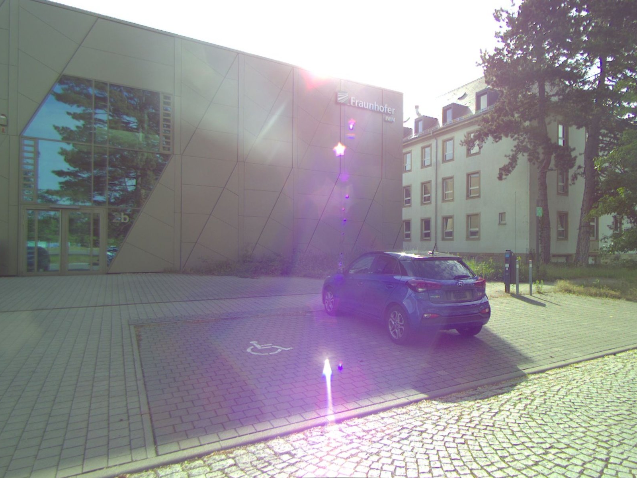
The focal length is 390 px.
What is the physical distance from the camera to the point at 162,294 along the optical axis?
10.5m

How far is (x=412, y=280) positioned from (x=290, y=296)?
17.1 ft

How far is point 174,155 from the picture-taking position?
680 inches

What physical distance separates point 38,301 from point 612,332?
1216cm

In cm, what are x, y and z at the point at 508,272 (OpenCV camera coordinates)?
(637, 109, 1280)

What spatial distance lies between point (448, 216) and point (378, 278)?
32678 millimetres

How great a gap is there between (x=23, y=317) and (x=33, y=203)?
948 cm

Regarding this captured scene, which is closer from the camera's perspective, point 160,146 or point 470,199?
point 160,146

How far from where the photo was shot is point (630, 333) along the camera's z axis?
23.1 ft

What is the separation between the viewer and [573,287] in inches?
511

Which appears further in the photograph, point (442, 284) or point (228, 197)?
point (228, 197)

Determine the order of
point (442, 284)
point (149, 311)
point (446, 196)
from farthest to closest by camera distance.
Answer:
point (446, 196) → point (149, 311) → point (442, 284)

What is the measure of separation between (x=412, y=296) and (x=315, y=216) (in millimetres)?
14474

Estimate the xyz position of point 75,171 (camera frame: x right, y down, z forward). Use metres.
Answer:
(-22.43, -6.06, 37.87)

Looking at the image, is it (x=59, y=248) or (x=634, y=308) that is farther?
(x=59, y=248)

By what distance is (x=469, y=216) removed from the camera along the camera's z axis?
126 ft

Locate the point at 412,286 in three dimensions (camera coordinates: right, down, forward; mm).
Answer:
(1492, 718, 6128)

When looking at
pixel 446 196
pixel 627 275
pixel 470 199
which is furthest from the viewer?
pixel 446 196

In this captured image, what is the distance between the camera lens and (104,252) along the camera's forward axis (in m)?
16.2

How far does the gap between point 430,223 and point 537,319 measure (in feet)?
98.2

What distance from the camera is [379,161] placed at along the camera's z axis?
73.1 ft

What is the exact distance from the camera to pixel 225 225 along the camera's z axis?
18.3 meters

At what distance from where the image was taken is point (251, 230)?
18.8m
